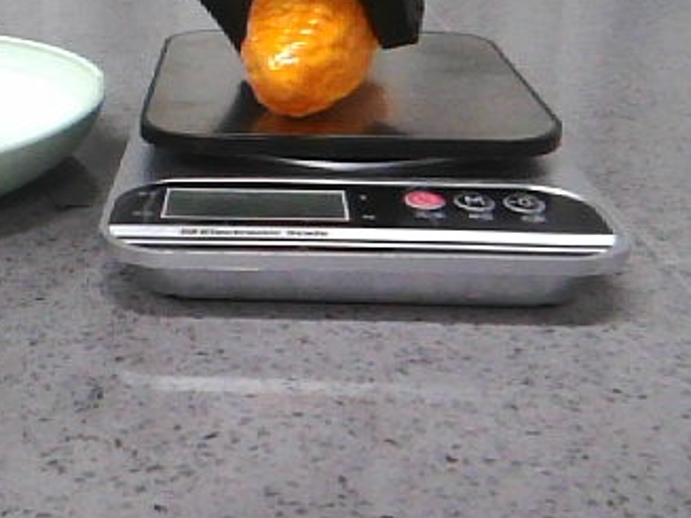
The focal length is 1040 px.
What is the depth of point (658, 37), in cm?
84.8
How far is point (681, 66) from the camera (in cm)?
84.7
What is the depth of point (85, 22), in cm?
77.8
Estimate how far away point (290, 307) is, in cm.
29.1
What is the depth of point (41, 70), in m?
0.46
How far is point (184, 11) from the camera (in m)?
0.80
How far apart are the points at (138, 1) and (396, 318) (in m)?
0.60
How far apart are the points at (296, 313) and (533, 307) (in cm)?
6.5
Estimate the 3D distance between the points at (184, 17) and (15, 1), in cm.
14.3
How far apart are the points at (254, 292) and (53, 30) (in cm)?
53.6
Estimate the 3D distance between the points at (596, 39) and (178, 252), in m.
0.60
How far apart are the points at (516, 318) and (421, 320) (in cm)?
2.6
